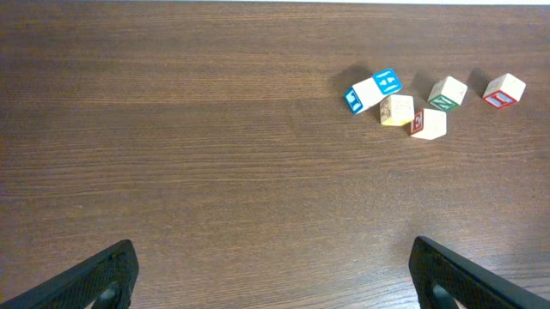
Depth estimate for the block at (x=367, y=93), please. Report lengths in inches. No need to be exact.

14

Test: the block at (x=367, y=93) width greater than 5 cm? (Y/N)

N.

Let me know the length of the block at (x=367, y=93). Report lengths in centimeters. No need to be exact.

7

